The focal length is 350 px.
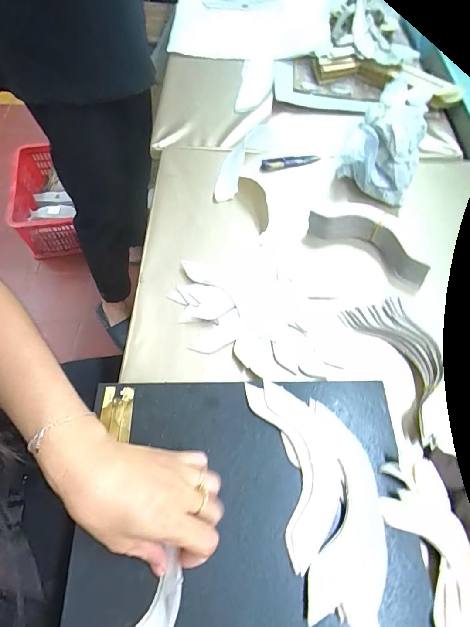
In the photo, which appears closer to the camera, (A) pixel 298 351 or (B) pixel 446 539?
(B) pixel 446 539

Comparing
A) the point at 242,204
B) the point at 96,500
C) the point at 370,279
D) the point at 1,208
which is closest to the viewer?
the point at 96,500

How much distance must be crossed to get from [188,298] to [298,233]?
0.191 m

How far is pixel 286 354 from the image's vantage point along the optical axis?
0.410 meters

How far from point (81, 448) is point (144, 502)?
0.062m

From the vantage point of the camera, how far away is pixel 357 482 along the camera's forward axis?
321 mm

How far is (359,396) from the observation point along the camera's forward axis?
0.370 meters

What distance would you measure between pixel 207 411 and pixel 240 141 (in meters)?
0.448

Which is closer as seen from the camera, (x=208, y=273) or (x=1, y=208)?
(x=208, y=273)

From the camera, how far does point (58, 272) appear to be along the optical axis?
131.1 centimetres

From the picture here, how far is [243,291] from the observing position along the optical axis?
437 millimetres

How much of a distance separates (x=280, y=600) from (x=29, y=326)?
0.316 meters

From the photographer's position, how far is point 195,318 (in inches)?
16.72

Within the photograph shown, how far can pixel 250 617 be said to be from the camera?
0.282 meters

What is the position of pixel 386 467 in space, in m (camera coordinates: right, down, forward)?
(0.145, 0.147, 0.333)

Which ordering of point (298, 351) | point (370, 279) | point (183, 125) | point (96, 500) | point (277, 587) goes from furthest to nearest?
point (183, 125) > point (370, 279) > point (298, 351) > point (277, 587) > point (96, 500)

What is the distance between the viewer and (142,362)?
0.408 meters

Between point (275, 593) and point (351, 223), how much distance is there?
42.1cm

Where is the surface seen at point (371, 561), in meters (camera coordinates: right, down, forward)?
(0.116, 0.211, 0.296)

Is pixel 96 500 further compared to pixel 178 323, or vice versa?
pixel 178 323

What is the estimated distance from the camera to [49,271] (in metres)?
1.269

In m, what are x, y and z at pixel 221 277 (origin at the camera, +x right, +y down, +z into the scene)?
(-0.018, -0.046, 0.449)

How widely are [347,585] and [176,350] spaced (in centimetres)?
27.2
